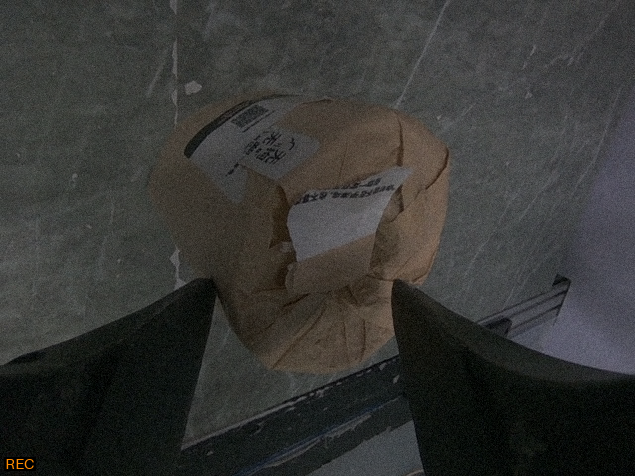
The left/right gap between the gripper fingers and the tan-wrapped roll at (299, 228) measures 6 millimetres left.
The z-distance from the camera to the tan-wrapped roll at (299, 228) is 117 millimetres.
